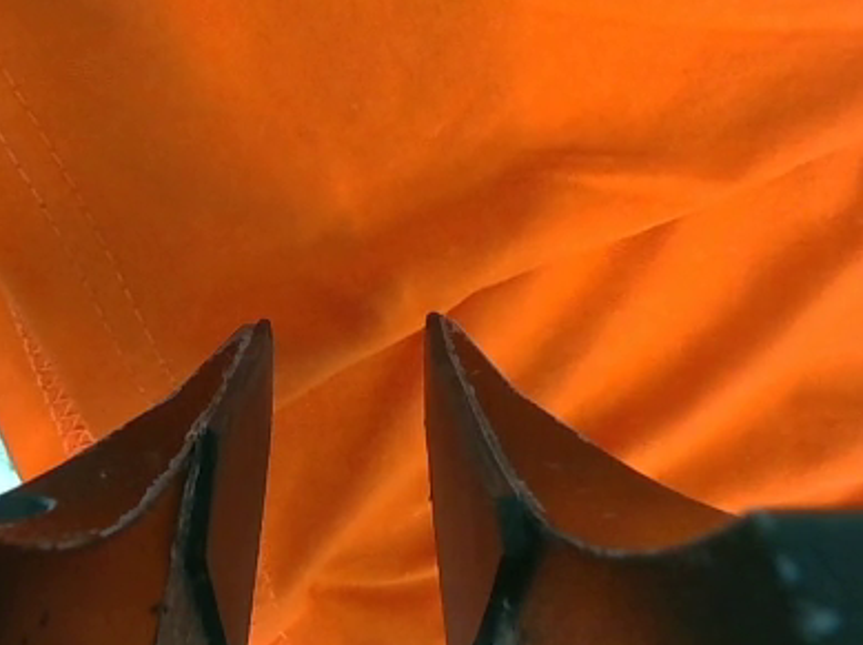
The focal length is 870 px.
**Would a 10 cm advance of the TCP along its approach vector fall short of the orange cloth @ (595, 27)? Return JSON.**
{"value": false}

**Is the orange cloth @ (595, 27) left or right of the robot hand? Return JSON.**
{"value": "right"}

